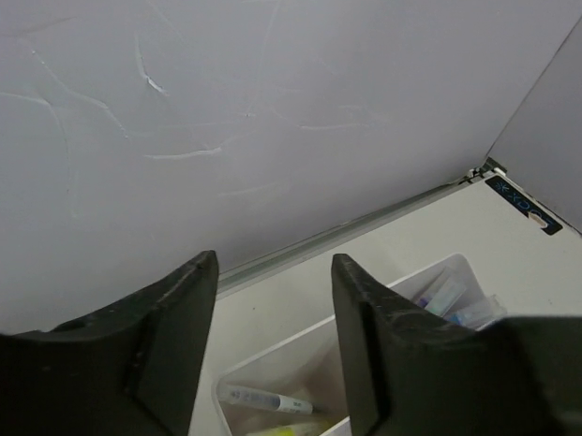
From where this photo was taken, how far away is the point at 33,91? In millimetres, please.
193 mm

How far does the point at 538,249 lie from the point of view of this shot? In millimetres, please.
457 mm

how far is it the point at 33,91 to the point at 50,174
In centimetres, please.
5.7 cm

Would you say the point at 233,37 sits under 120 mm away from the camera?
no

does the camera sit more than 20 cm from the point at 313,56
yes

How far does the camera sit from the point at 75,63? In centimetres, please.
19.4 cm

